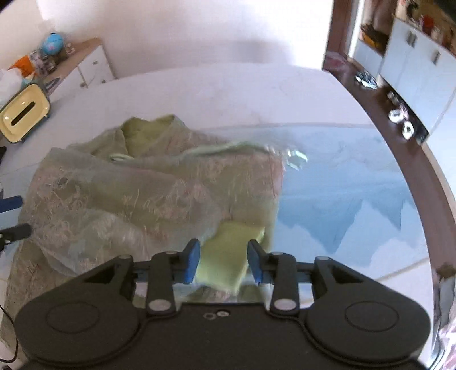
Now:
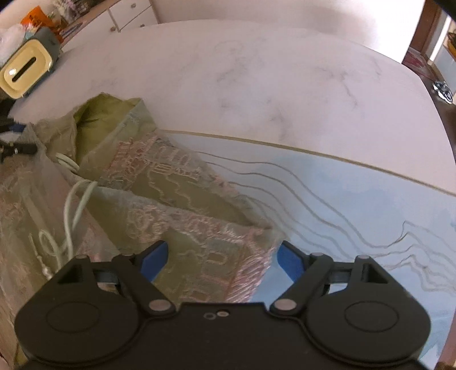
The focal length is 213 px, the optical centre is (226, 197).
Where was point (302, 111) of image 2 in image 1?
[263, 108]
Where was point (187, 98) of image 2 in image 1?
[194, 114]
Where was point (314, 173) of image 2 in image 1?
[281, 133]
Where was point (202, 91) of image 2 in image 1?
[201, 109]
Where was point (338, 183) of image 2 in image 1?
[295, 134]
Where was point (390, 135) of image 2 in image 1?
[316, 107]
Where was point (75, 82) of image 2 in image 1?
[83, 121]
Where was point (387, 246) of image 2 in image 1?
[336, 155]
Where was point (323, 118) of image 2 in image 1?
[275, 109]
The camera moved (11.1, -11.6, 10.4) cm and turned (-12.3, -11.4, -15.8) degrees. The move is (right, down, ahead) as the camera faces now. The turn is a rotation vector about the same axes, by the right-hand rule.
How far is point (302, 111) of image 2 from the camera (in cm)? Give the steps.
Same point in image 1: (263, 108)
Lens distortion: too large to triangulate
Estimated depth ≈ 20.6 cm
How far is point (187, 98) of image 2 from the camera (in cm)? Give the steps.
Same point in image 1: (194, 114)
Lens distortion: too large to triangulate
Estimated depth ≈ 22.9 cm
